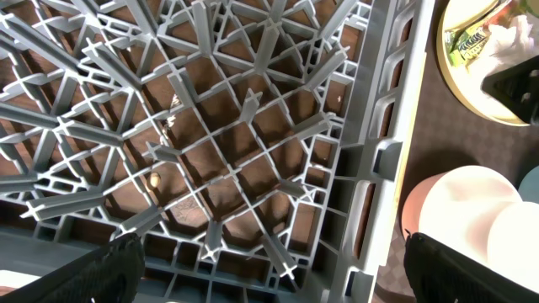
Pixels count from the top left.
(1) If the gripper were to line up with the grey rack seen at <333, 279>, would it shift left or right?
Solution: Right
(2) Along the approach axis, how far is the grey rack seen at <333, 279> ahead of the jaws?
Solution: Approx. 8.3 cm
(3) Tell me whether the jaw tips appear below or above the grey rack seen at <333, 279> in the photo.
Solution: Above
